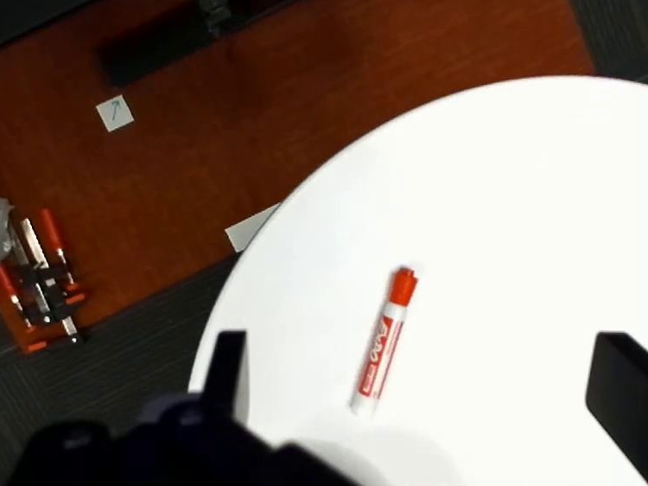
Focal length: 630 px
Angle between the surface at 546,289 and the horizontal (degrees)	0
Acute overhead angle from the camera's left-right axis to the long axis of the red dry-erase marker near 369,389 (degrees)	73
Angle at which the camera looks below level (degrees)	80
